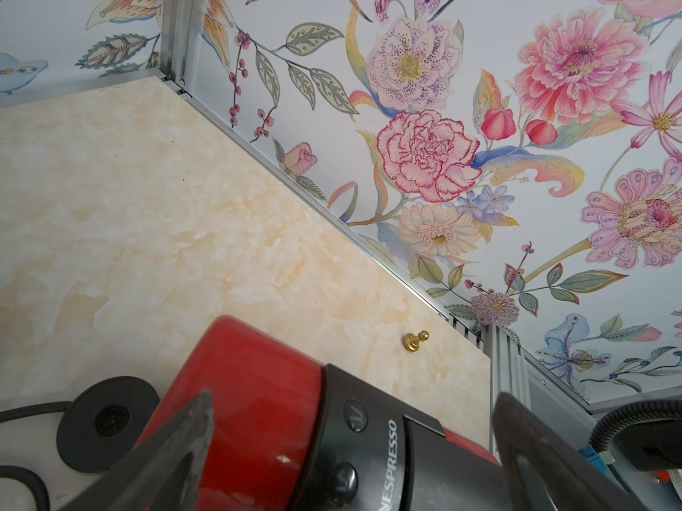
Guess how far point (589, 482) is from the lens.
61 millimetres
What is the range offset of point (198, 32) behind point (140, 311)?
177 millimetres
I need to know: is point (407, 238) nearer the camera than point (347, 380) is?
No
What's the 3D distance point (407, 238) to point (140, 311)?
411 millimetres
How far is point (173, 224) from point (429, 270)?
429 millimetres
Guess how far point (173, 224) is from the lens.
344 millimetres
